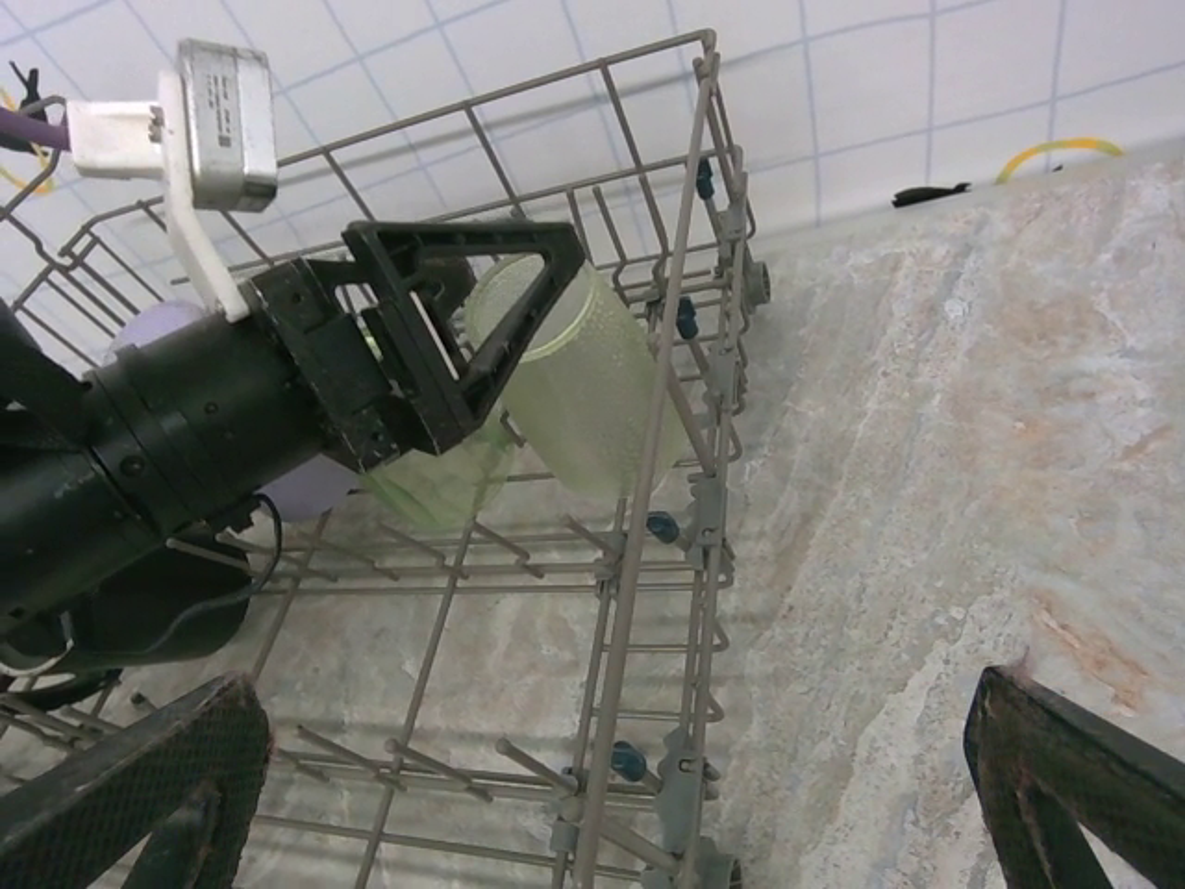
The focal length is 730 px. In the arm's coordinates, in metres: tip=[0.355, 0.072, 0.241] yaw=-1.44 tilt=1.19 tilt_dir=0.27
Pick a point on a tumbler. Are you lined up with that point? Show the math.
Tumbler: at (582, 388)
Spot straight below the gripper: below the image
Offset right in the image ≈ -0.050 m
Offset up in the image ≈ 0.175 m
Image right, in the arm's axes = (cos(yaw), sin(yaw)) = (cos(-1.44), sin(-1.44)) = (0.130, -0.991)
Image up, in the arm's axes = (-sin(yaw), cos(yaw)) = (0.991, 0.130)
Move = offset right × image right + offset up × image up = -0.050 × (0.130, -0.991) + 0.175 × (0.991, 0.130) = (0.167, 0.072) m
Goal = tip + move = (0.355, 0.072) + (0.167, 0.072) = (0.522, 0.144) m
Distance to move = √(0.167² + 0.072²) = 0.182 m
Lined up (within 0.02 m)? 0.182 ≥ 0.02, so no
